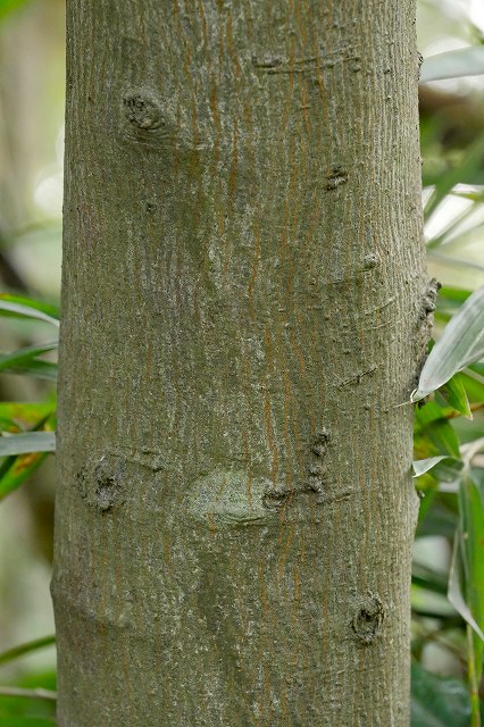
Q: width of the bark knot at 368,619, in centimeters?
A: 1.6 centimeters
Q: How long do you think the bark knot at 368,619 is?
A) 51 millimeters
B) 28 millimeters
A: B)
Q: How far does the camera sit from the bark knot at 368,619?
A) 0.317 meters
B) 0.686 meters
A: B)
